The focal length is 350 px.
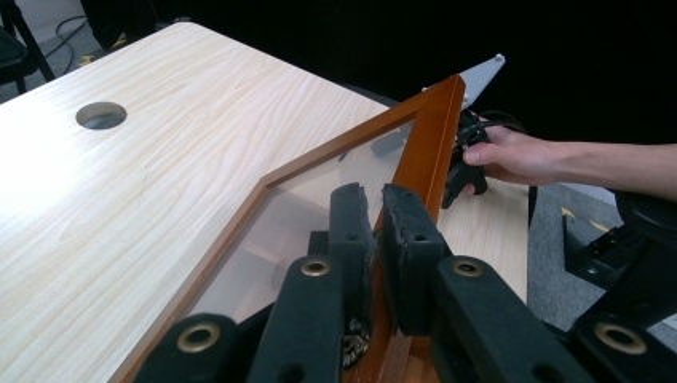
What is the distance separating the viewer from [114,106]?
409 mm

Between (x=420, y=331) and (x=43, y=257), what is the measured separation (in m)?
0.33

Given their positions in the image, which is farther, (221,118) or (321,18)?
(321,18)

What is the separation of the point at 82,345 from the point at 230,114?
29.3 centimetres

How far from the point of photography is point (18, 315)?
254mm

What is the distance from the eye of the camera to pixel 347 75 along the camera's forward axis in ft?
2.39

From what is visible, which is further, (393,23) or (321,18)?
(321,18)

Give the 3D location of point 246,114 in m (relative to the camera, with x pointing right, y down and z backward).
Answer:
(-0.121, -0.102, -0.455)

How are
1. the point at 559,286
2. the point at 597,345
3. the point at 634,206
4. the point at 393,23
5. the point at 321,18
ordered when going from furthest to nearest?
1. the point at 559,286
2. the point at 321,18
3. the point at 393,23
4. the point at 634,206
5. the point at 597,345

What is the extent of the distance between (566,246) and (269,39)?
137.2cm

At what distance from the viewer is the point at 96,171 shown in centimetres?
34.5

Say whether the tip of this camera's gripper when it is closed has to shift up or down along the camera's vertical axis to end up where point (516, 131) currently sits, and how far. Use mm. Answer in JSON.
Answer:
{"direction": "up", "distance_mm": 76}

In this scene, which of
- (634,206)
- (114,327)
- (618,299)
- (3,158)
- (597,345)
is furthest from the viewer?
(618,299)

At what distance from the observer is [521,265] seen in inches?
15.74

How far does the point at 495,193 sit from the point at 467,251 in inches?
4.78

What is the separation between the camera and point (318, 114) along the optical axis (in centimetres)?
48.8

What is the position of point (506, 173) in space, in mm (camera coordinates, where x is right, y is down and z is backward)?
(198, -22, -406)

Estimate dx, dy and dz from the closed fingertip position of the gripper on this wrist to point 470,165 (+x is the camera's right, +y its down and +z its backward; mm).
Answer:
(129, -36, -252)

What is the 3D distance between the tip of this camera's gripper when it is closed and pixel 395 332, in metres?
0.04

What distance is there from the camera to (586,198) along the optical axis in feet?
5.40

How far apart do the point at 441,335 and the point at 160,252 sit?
29.8 cm

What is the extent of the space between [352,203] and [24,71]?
3.785 feet

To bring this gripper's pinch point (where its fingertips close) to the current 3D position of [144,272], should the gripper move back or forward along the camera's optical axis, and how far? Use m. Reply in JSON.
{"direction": "forward", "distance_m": 0.182}

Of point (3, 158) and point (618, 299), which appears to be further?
point (618, 299)

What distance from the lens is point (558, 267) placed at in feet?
4.36

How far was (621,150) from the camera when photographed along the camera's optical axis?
1.208 ft

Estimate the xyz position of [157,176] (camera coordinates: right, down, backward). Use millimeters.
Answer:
(-189, -16, -359)
